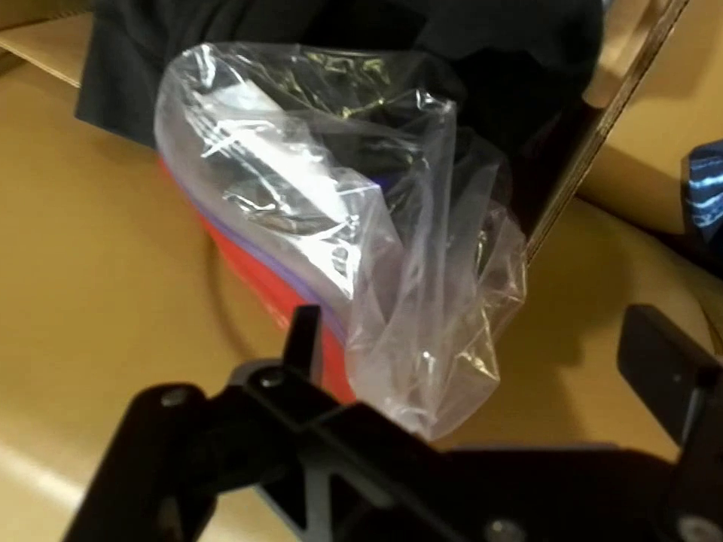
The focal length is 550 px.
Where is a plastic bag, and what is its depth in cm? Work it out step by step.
Position in the image: (319, 156)
Edges: (242, 43), (492, 337)
Apparent size = sqrt((492 - 242)^2 + (337 - 43)^2) = 386 px
Actual size ≈ 19.2 cm
Distance from the camera = focal length * actual size / apparent size = 550 * 19.2 / 386 = 27.4 cm
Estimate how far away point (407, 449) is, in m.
0.087
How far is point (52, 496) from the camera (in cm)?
27.8
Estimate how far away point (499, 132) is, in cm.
32.3
